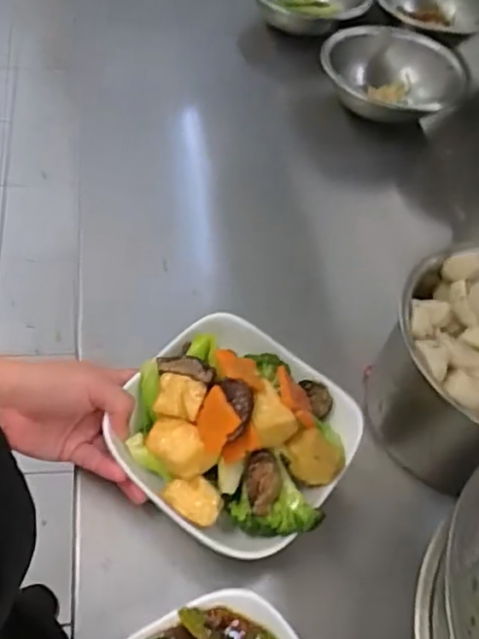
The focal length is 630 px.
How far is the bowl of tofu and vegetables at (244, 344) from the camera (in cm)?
41.9
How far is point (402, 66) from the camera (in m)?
0.692
